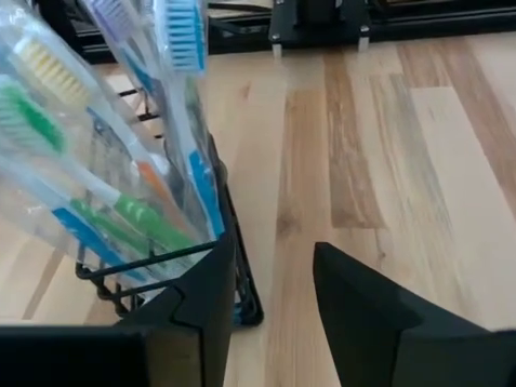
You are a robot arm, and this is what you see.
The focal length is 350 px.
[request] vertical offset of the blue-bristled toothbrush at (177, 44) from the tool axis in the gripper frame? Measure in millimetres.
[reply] 63 millimetres up
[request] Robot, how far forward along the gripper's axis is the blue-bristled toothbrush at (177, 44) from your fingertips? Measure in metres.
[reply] 0.052 metres
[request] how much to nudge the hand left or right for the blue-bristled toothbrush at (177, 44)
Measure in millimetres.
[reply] 35 millimetres to the left
